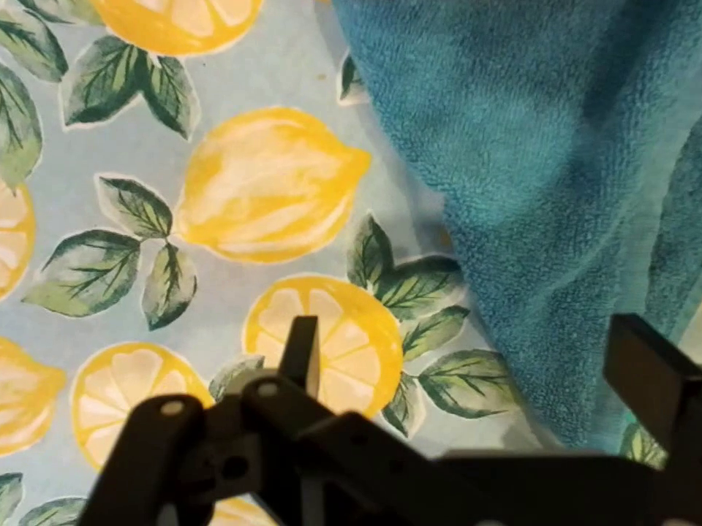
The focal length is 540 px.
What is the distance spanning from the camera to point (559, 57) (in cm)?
21.9

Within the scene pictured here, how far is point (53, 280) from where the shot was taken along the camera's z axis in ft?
0.841

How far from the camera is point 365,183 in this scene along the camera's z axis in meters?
0.237

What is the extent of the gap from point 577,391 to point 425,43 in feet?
0.556

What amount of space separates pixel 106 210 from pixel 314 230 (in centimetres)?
9.5

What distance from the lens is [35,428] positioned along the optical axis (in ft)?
0.904

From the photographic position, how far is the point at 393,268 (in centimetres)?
24.5

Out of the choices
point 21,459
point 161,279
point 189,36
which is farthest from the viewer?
point 21,459

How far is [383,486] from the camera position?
80 mm

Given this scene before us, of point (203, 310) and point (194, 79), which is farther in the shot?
point (203, 310)

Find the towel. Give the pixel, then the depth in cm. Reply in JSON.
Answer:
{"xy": [523, 160], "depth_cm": 22.7}

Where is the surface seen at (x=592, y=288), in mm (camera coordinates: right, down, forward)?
(108, 12, 237)

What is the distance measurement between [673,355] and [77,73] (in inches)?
9.66

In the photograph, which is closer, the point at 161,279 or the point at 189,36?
the point at 189,36

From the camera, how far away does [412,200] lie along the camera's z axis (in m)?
0.237

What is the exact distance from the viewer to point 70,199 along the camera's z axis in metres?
0.247

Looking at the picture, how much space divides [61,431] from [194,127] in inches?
6.66

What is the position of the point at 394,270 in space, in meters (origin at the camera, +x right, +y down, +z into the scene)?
(0.020, 0.004, 0.245)
